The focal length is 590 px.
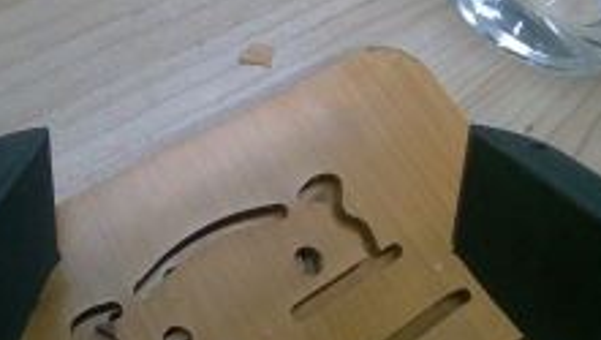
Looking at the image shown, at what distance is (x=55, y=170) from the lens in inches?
4.83

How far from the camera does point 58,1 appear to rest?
0.136m

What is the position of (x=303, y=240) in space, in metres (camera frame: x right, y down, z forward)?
(0.000, 0.015, 0.128)

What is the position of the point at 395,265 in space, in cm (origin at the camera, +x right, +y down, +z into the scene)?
(1.9, 2.0, 13.2)

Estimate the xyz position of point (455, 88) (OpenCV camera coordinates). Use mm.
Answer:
(40, -22, 164)

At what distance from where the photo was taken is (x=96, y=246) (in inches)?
4.50

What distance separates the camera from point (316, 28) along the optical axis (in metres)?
0.157

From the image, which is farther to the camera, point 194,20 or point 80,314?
point 194,20

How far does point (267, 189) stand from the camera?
0.129 metres

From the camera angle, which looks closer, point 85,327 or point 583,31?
point 85,327

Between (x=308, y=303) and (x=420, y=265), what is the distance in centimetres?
2.6

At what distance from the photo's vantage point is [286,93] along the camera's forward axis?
0.139m

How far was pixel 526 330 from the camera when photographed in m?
0.090

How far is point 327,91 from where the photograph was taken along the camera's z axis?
142 mm

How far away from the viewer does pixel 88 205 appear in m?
0.117

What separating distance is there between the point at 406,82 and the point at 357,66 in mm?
12

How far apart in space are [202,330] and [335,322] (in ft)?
0.089

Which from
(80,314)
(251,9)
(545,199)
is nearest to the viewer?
(545,199)

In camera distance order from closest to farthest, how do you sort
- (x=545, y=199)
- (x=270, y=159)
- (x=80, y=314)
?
(x=545, y=199), (x=80, y=314), (x=270, y=159)

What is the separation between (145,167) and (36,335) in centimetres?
4.0

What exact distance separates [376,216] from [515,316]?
0.045 meters

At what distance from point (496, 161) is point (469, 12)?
0.092m

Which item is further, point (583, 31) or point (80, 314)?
point (583, 31)
